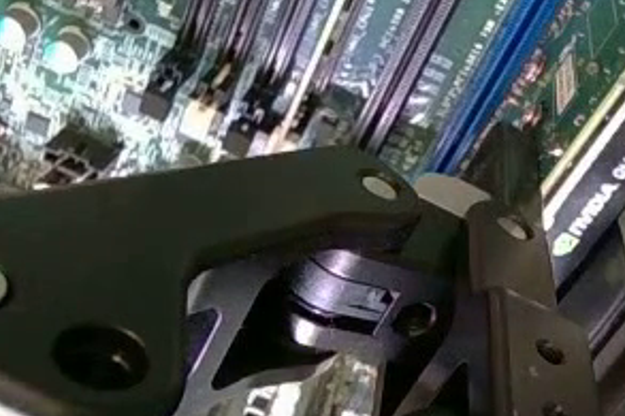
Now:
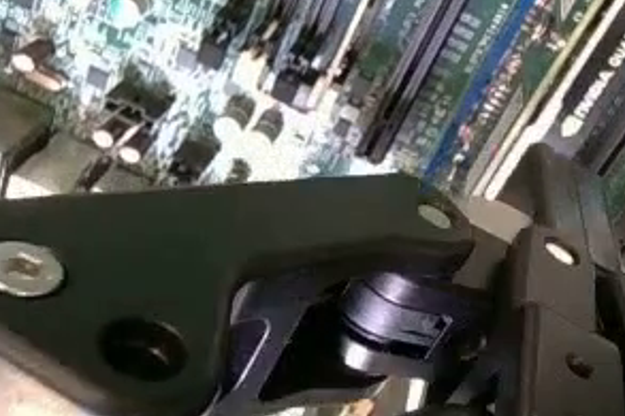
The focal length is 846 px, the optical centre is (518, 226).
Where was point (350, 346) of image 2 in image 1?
moved
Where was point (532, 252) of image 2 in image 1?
moved
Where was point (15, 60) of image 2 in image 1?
out of view
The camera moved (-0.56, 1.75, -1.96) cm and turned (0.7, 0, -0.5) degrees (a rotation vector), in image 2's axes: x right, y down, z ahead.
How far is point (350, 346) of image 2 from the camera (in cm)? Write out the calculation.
Same point in image 1: it moved, so can't triangulate
Depth by eye ≈ 10.9 cm
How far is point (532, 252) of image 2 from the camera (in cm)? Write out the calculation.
Same point in image 1: it moved, so can't triangulate
Depth by eye ≈ 11.6 cm
